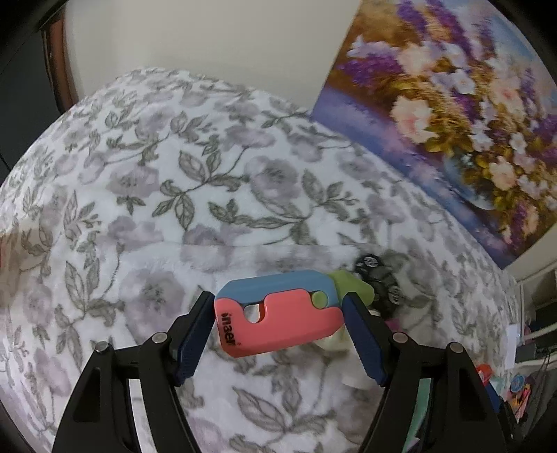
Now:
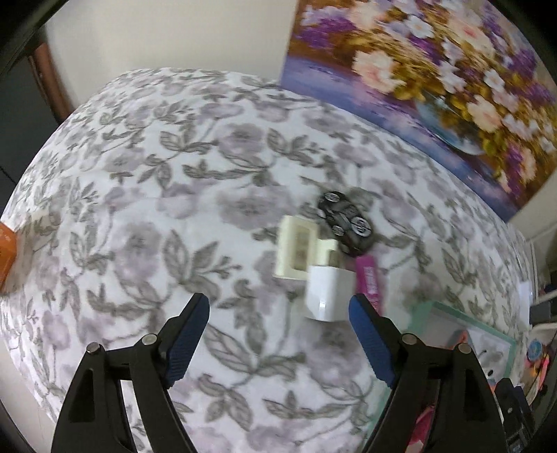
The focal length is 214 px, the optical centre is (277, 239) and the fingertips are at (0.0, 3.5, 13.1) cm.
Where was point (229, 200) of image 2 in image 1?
[268, 258]
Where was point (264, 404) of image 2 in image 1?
out of view
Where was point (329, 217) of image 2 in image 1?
[366, 283]
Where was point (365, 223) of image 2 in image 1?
[400, 291]
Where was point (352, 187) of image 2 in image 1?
[386, 249]
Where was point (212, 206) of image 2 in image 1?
[249, 264]
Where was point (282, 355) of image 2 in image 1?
[315, 414]
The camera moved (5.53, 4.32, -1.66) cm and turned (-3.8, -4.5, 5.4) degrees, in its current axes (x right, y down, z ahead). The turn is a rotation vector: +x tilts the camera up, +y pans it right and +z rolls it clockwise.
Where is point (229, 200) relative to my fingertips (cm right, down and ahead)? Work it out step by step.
In image 1: (268, 258)
Lens distortion: small
Corrected for the turn = (268, 258) rotated by (3.8, 4.5, -5.4) degrees = (286, 244)
Parallax in x = 286 - 229 = 57 px
Pixels from centre = 286 - 277 = 9 px
Depth = (focal length * move right - pixels from centre * move ahead) / parallax = (214 * 5.53 - 9 * (-1.66)) / 57 = (1183.42 - (-14.94)) / 57 = 1198.36 / 57 = 21.0 cm
Right of the camera ≈ -4.9 cm
Down from the camera ≈ -3.9 cm
From the fingertips = (right, down, depth) - fingertips = (-4.9, -3.9, 21.0) - (0.0, 3.5, 13.1) = (-4.9, -7.4, 7.9) cm
If I closed now, would that point be between the fingertips? no
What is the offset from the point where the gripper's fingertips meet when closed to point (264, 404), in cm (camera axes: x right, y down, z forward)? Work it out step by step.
In image 1: out of view, so can't triangulate
Depth ≈ 14.7 cm
Right of the camera ≈ -1.1 cm
Down from the camera ≈ 14.5 cm
From the fingertips = (right, down, depth) - fingertips = (-1.1, 14.5, 14.7) - (0.0, 3.5, 13.1) = (-1.1, 11.0, 1.6) cm
If I closed now, would that point be between the fingertips? no
